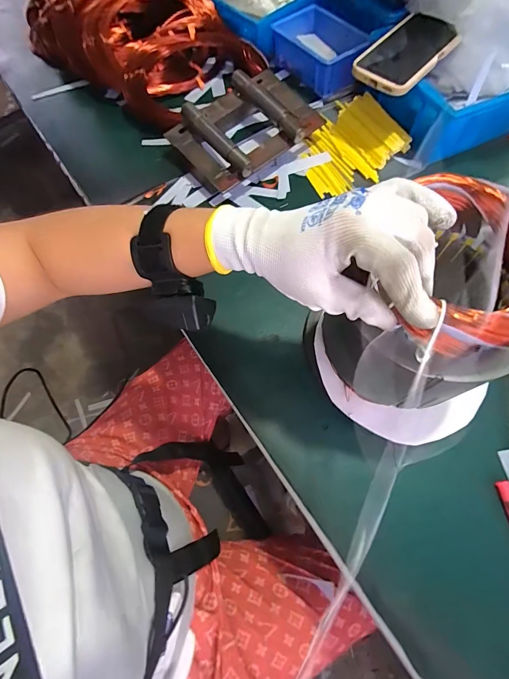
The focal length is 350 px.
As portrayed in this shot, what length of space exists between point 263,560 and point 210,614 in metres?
0.11

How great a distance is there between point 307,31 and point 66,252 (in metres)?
0.59

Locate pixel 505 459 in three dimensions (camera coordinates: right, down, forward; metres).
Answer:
(0.255, 0.122, 0.351)

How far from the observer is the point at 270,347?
0.41 metres

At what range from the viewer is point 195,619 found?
1.360 feet

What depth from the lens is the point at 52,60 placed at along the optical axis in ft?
2.10

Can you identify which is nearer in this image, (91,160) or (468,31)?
(468,31)

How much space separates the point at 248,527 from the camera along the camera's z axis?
1.993 ft

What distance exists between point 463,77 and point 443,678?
687mm

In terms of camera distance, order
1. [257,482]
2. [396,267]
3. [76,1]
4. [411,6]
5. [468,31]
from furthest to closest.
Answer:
[257,482] > [76,1] > [411,6] > [468,31] > [396,267]

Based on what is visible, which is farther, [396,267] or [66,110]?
[66,110]

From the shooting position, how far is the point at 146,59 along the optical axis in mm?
553

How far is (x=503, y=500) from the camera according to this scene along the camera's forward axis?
1.103ft

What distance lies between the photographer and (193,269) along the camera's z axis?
0.935ft

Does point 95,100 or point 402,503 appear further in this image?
point 95,100

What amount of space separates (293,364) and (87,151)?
49.1cm

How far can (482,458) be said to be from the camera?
35.1 centimetres

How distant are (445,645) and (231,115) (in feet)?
2.23

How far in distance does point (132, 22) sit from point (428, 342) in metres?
0.80

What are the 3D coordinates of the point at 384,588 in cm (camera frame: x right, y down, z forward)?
(12.2, 23.5, 32.6)

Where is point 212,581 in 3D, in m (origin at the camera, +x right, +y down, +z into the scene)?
(-0.056, 0.318, 0.454)

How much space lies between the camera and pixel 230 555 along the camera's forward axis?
0.52 metres

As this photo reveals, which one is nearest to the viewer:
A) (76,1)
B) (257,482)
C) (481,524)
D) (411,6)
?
(481,524)
